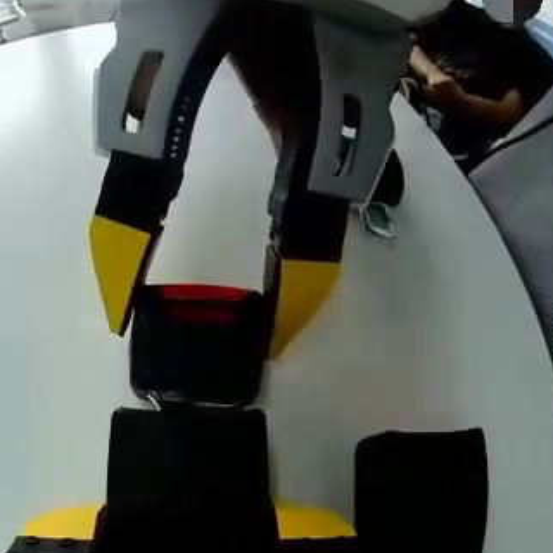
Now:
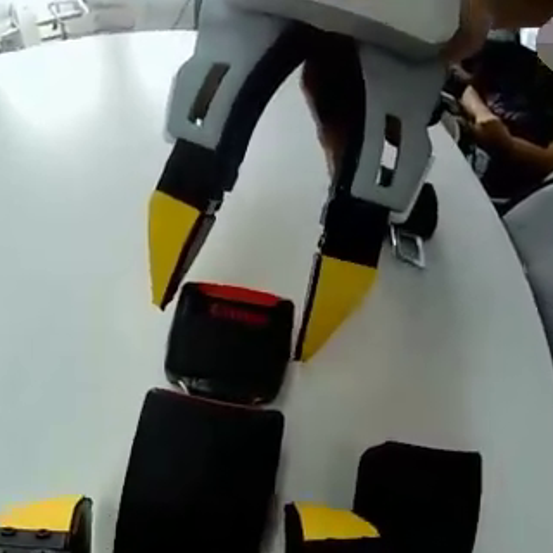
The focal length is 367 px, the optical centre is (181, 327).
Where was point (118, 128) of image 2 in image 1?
[60, 128]
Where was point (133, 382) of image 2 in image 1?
[105, 393]
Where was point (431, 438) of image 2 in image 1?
[424, 415]
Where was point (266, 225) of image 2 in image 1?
[224, 211]
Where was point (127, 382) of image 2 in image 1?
[95, 400]
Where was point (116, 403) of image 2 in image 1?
[88, 423]
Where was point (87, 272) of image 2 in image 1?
[40, 285]
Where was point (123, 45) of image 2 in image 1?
[61, 43]
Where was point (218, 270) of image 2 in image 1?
[174, 268]
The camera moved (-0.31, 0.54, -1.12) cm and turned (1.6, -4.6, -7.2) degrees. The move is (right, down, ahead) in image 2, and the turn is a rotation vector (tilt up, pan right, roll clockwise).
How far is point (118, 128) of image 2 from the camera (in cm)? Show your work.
Same point in image 1: (60, 128)
Lens distortion: too large to triangulate
Estimated depth ≈ 27.3 cm
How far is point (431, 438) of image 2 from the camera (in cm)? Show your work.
Same point in image 1: (424, 415)
Lens distortion: too large to triangulate
Estimated depth ≈ 13.5 cm
